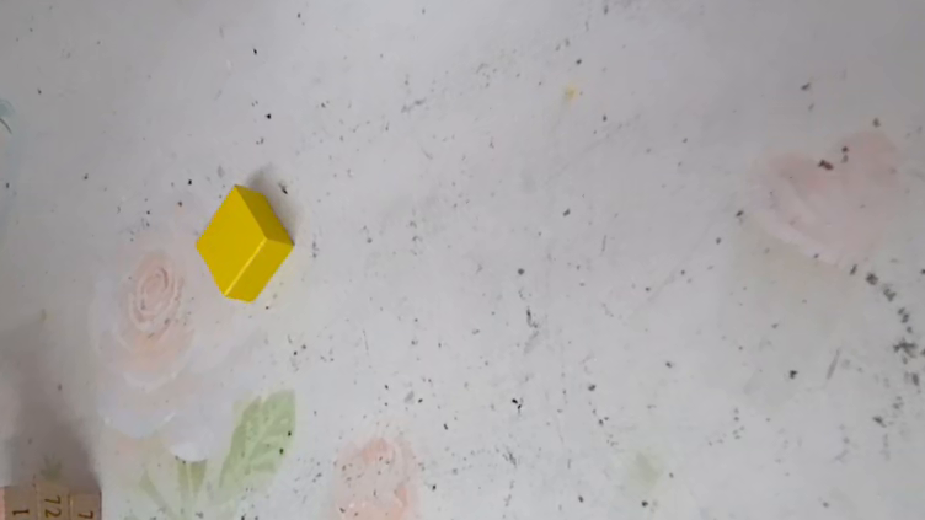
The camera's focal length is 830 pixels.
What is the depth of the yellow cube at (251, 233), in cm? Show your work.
Real size ≈ 3.6 cm
Opposite edges: (215, 282), (271, 207)
Size in pixels = √((271 - 215)² + (282 - 207)²) = 94 px
Distance = focal length · real size / size in pixels = 830 · 3.6 / 94 = 31.8 cm
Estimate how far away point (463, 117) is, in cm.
28.6
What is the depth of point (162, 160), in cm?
37.5
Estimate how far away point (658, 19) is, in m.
0.249
